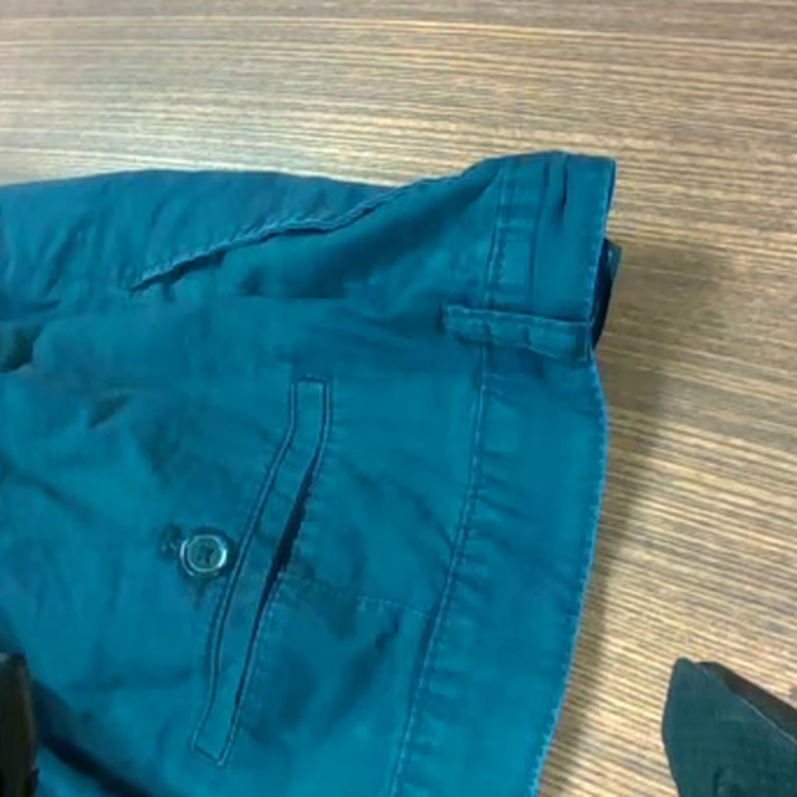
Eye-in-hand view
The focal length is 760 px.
(1) Suppose something hits the waistband at x=546, y=257 on the side opposite the button at x=201, y=553. Does the waistband at x=546, y=257 move left or right in the image?
Solution: left
(2) If someone named the wrong side of the waistband at x=546, y=257 for the button at x=201, y=553 from the camera's view, which side would the error say: right or left?
Solution: right
